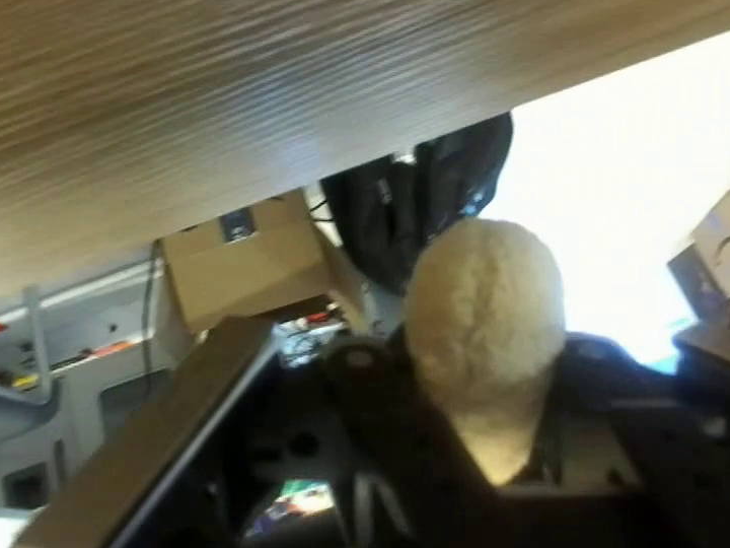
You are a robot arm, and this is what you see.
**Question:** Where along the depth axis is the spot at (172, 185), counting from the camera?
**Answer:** 0.231 m from the camera.

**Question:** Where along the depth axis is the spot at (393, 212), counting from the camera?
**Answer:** 0.994 m from the camera.

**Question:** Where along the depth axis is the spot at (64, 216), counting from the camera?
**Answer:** 0.229 m from the camera.

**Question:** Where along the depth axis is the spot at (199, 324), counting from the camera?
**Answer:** 1.247 m from the camera.

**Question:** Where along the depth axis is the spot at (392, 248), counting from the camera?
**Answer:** 1.019 m from the camera.

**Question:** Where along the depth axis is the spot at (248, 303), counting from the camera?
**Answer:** 1.270 m from the camera.

